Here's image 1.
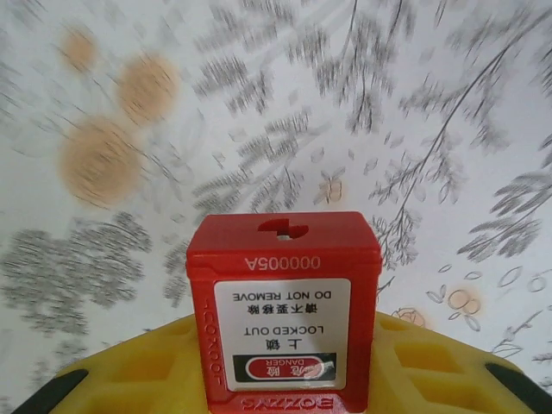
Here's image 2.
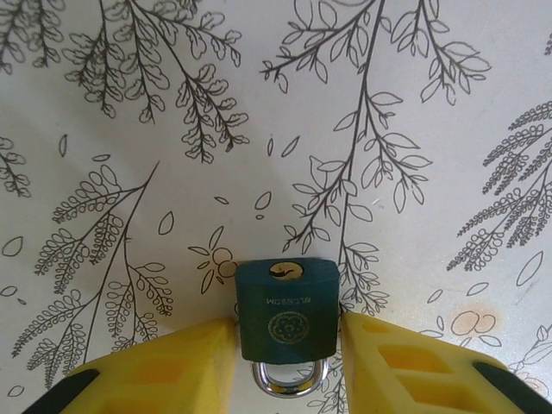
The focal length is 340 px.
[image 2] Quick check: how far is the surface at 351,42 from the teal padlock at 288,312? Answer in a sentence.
They're about 61 mm apart.

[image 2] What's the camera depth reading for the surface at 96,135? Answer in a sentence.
It's 71 mm away.

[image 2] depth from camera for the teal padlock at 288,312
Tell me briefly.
Estimated at 81 mm.

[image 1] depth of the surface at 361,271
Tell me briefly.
65 mm or so.

